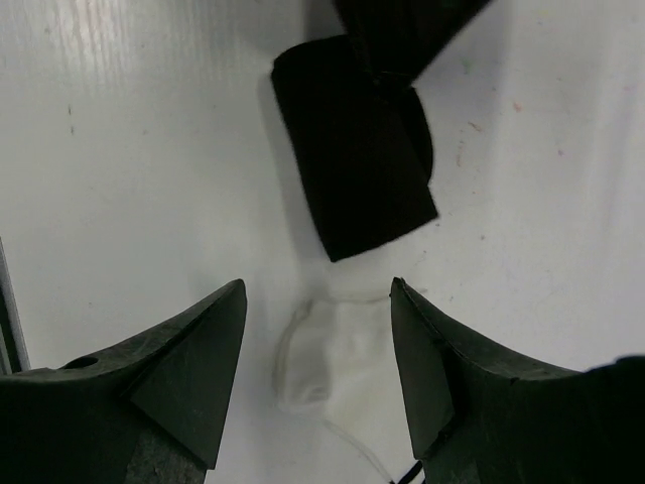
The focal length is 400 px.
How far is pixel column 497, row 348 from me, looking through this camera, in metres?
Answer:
0.085m
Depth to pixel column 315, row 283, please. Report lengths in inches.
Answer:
8.1in
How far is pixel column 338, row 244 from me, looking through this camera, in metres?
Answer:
0.162m
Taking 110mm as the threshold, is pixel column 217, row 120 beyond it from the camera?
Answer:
yes
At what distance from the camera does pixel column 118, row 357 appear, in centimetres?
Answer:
7.9cm
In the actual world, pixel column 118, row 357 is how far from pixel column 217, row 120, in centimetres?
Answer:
12.2cm
